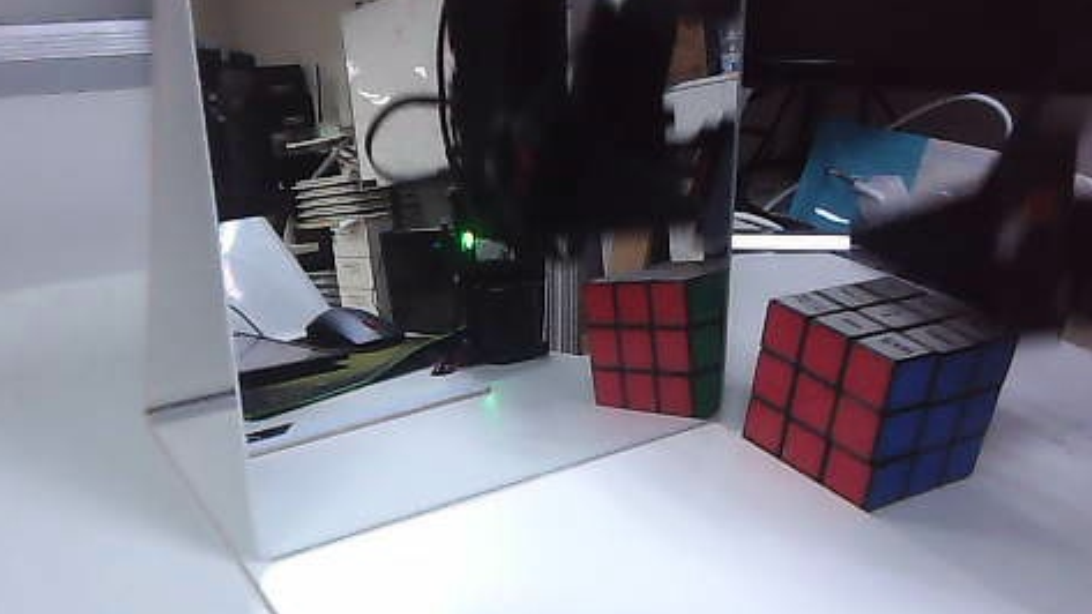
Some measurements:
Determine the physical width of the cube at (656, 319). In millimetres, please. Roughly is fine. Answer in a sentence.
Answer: Side to side, the width of the cube at (656, 319) is about 50 mm.
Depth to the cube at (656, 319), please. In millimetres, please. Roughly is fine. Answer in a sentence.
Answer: The cube at (656, 319) is at a depth of 385 mm.
